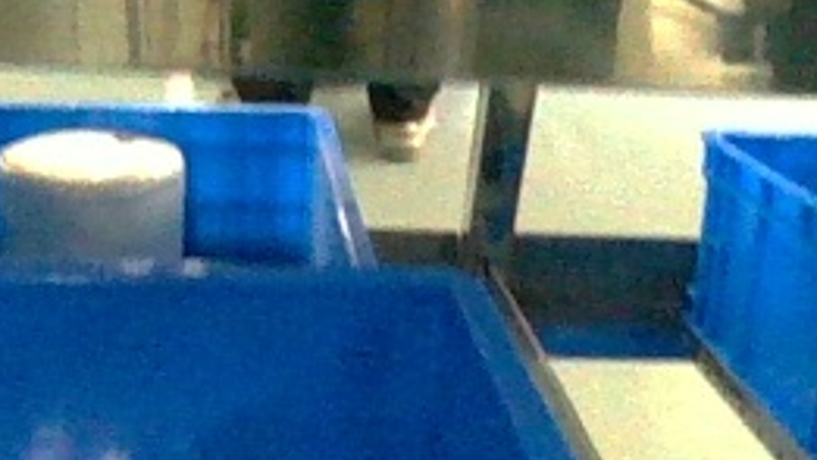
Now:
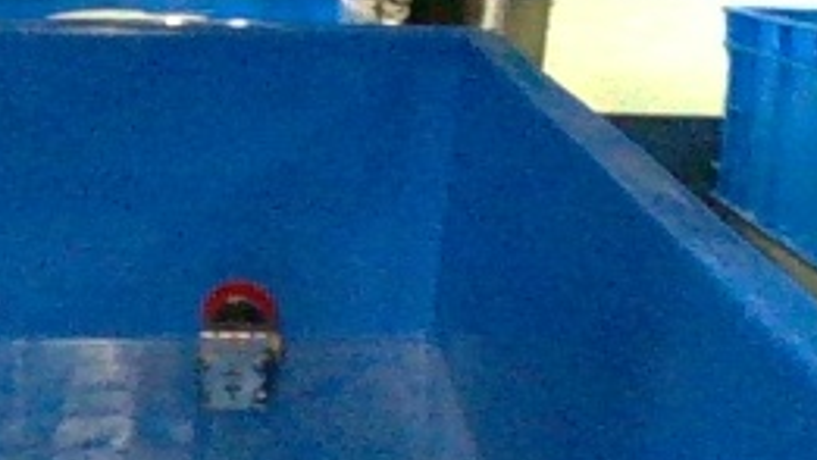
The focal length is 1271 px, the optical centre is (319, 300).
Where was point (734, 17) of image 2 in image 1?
[713, 151]
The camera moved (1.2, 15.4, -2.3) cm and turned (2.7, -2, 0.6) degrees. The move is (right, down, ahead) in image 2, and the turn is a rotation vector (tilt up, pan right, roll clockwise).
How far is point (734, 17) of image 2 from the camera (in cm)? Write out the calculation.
In image 1: (713, 151)
Lens distortion: small
Corrected for the turn = (713, 151) rotated by (-2.7, 2, -0.6) degrees = (759, 206)
Disparity in y = 206 − 17 = 189 px
Pixels from centre = 206 − 300 = -94 px
Depth = (focal length × move down − pixels from centre × move ahead) ÷ disparity = (1271 × 15.4 − (-94) × (-2.3)) ÷ 189 = (19573.4 − 216.2) ÷ 189 = 19357.2 ÷ 189 = 102.4 cm
